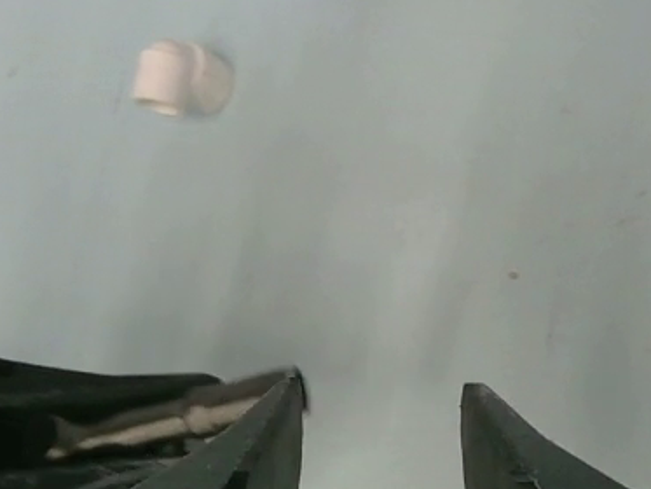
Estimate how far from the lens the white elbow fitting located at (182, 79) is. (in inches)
16.3 inches
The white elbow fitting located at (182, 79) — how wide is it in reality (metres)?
0.059 metres
